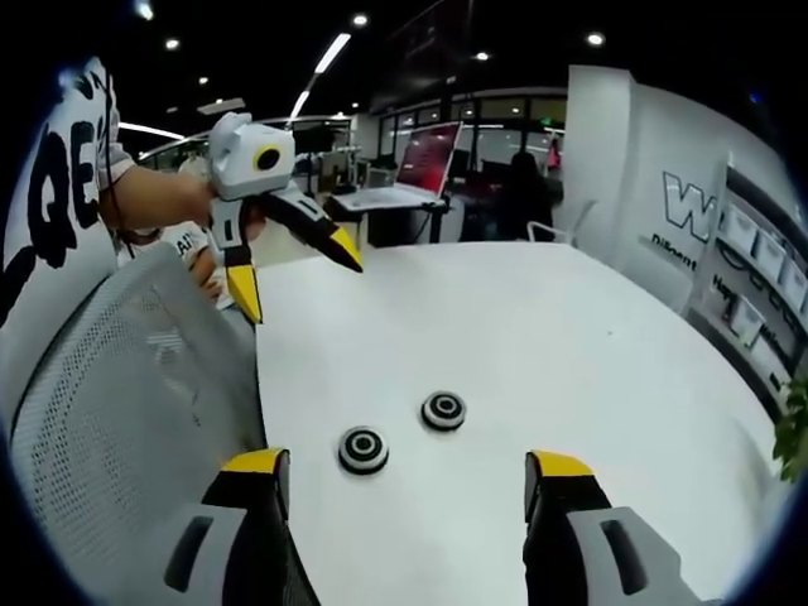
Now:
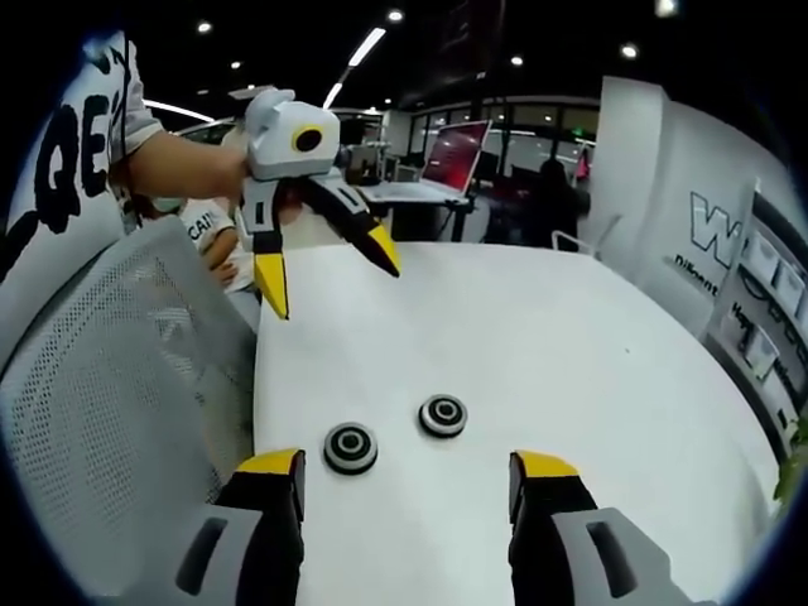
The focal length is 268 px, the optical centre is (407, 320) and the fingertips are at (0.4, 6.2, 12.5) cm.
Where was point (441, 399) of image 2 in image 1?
[441, 395]
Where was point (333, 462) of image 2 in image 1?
[348, 463]
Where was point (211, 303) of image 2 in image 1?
[207, 324]
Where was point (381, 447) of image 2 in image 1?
[390, 446]
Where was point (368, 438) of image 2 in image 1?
[379, 440]
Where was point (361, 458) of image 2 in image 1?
[374, 459]
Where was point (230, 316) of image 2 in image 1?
[226, 334]
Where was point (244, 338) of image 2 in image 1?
[244, 356]
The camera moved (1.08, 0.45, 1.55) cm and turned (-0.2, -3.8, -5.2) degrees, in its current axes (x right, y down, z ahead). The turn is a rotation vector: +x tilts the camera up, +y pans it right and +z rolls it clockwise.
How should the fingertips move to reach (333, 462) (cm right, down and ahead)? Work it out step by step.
Match in image 1: (348, 463)
Lens distortion: significant, but it mostly cancels in the depth
Corrected for the turn = (348, 463) rotated by (0.2, 3.8, 5.2) degrees = (354, 455)
Parallax in x = 354 − 333 = 21 px
Pixels from centre = 354 − 407 = -53 px
Depth = (focal length × move right − pixels from centre × move ahead) / parallax = (268 × 1.08 − (-53) × 1.55) / 21 = (289.44 − (-82.15)) / 21 = 371.59 / 21 = 17.7 cm
Right of the camera ≈ -5.5 cm
Down from the camera ≈ 10.7 cm
From the fingertips = (right, down, depth) − fingertips = (-5.5, 10.7, 17.7) − (0.4, 6.2, 12.5) = (-5.9, 4.5, 5.2) cm
Between the fingers? no
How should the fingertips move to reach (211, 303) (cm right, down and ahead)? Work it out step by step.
Match in image 1: (207, 324)
Lens distortion: significant, but it mostly cancels in the depth
Corrected for the turn = (207, 324) rotated by (0.2, 3.8, 5.2) degrees = (234, 306)
Parallax in x = 234 − 211 = 23 px
Pixels from centre = 234 − 407 = -173 px
Depth = (focal length × move right − pixels from centre × move ahead) / parallax = (268 × 1.08 − (-173) × 1.55) / 23 = (289.44 − (-268.15)) / 23 = 557.59 / 23 = 24.2 cm
Right of the camera ≈ -22.0 cm
Down from the camera ≈ -2.0 cm
From the fingertips = (right, down, depth) − fingertips = (-22.0, -2.0, 24.2) − (0.4, 6.2, 12.5) = (-22.4, -8.2, 11.7) cm
Between the fingers? no
